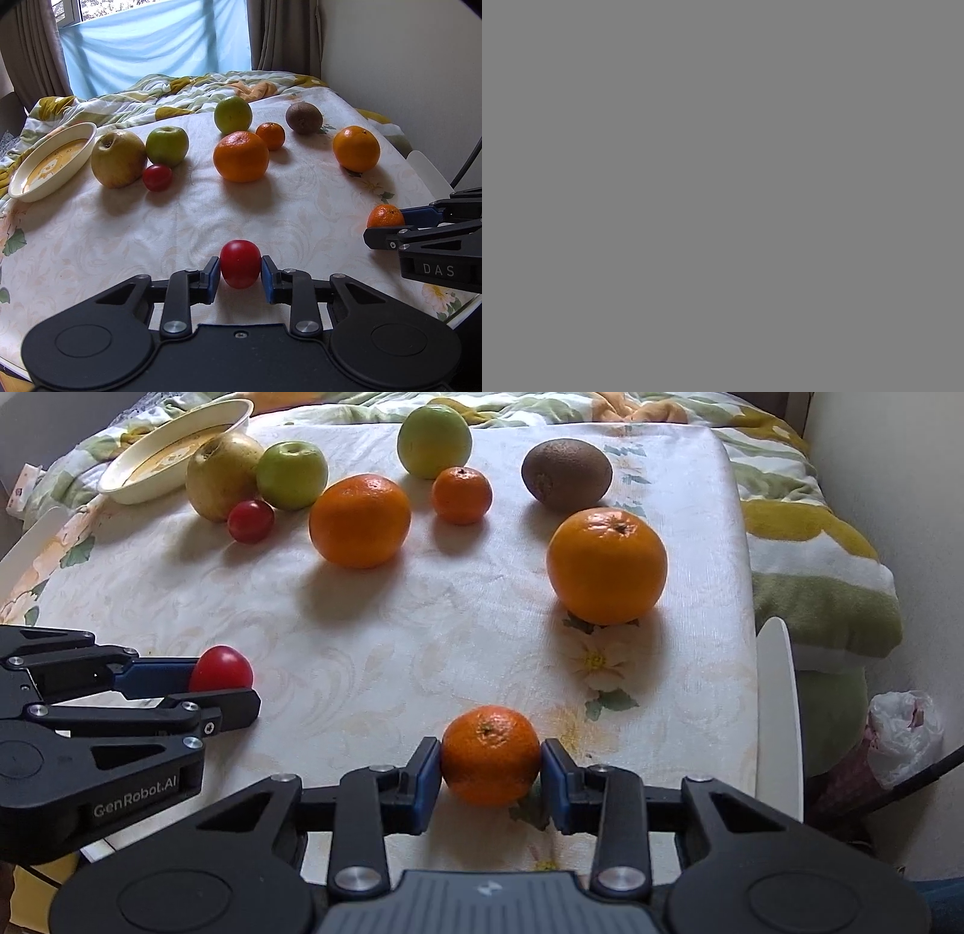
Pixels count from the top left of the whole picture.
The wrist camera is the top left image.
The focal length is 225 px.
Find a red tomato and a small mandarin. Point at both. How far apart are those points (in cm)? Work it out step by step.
Red tomato: pixel (240, 263), depth ≈ 13.6 cm
Small mandarin: pixel (270, 136), depth ≈ 24.9 cm
Offset in the image plane ≈ 12.4 cm
Depth offset = 24.9 - 13.6 = 11.3 cm
Straight-line distance = sqrt(offset in the image plane^2 + depth offset^2) = sqrt(12.4^2 + 11.3^2) = 16.8 cm
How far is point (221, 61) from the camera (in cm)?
125.7
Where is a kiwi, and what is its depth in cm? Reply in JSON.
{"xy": [303, 117], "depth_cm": 26.4}
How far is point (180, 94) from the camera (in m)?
0.921
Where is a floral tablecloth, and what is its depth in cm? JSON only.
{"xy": [121, 241], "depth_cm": 18.5}
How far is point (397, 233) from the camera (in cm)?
12.9
